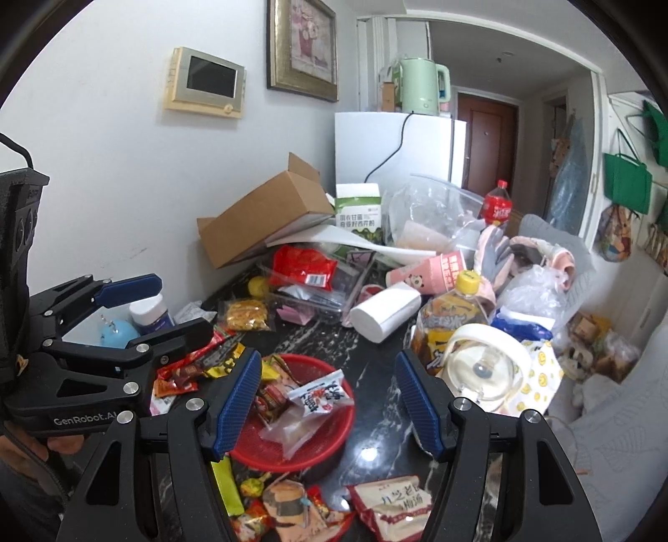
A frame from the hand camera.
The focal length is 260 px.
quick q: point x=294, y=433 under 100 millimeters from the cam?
Nope

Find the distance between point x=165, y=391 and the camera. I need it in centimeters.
33.8 centimeters

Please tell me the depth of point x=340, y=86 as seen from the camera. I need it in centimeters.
99.9 centimeters

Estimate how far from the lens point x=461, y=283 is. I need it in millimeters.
275 millimeters

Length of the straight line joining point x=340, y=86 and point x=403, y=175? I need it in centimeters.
63.4 centimeters

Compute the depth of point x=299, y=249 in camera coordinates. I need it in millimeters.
566 millimeters

